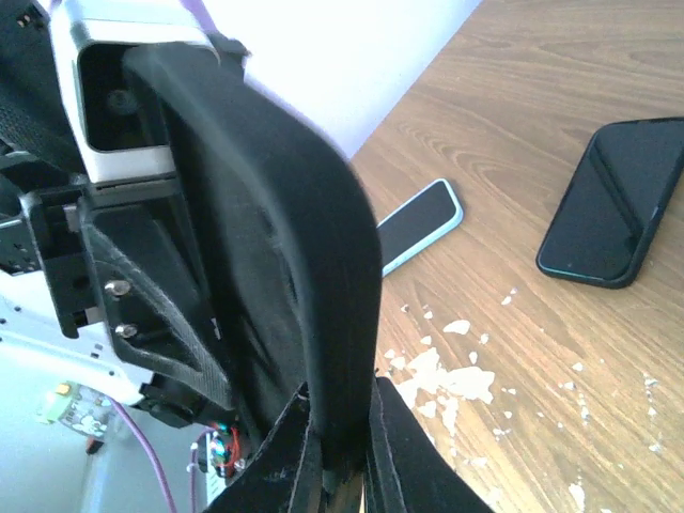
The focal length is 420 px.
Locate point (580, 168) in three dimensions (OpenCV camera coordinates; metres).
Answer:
(0.210, -0.080, 0.367)

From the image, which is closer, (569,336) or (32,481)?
(569,336)

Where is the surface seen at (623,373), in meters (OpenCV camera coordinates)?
(0.189, 0.078, 0.279)

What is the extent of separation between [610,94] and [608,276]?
0.202 m

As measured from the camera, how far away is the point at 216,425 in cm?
56.0

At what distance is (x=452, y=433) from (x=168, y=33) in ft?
1.116

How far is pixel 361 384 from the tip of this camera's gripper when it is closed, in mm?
30

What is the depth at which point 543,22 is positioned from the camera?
524 millimetres

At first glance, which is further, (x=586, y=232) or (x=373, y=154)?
(x=373, y=154)

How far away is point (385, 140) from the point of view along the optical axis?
0.668m

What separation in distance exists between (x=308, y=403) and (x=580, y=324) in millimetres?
302

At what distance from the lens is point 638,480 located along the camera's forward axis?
9.74 inches

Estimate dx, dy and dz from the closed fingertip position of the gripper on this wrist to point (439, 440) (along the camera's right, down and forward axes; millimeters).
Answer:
(81, 122, 256)

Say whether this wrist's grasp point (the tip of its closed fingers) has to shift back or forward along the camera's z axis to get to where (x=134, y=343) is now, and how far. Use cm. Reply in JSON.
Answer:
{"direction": "forward", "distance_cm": 4.7}

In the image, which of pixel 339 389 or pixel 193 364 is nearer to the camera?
pixel 339 389

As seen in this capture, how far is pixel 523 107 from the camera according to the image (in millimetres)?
476

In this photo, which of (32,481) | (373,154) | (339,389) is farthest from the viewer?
(32,481)

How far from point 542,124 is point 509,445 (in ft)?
1.060

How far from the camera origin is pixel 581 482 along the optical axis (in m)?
0.267

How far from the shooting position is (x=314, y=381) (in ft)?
0.213

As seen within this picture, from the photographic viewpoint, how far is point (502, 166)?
454 millimetres

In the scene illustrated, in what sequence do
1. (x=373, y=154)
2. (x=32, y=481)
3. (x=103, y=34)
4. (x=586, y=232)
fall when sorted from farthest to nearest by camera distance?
1. (x=32, y=481)
2. (x=373, y=154)
3. (x=586, y=232)
4. (x=103, y=34)

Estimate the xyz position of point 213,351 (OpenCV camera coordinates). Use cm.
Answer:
(-3.8, 2.7, 12.3)

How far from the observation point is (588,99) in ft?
1.355

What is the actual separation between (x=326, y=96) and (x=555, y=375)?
57.9 cm

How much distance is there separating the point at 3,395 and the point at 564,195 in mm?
1039

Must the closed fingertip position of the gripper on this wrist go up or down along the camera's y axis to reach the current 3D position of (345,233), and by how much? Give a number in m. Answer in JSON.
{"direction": "up", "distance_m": 0.036}
